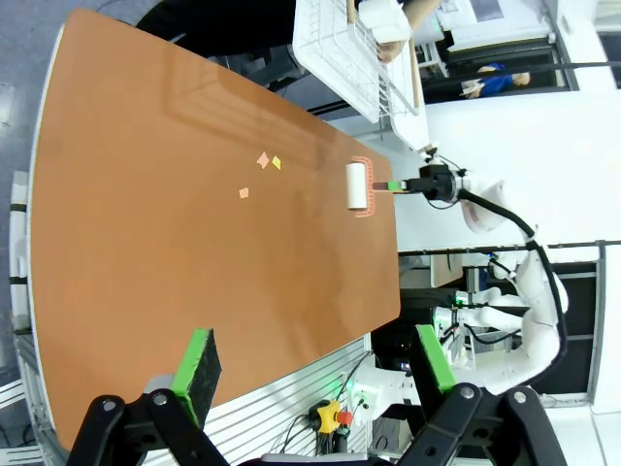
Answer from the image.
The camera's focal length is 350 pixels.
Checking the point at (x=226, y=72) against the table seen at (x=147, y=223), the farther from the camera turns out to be the point at (x=226, y=72).
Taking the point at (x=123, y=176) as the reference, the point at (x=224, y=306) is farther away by 5.4 inches.
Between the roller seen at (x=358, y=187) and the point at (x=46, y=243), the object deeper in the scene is the roller seen at (x=358, y=187).
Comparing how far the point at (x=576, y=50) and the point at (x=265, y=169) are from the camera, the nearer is the point at (x=265, y=169).
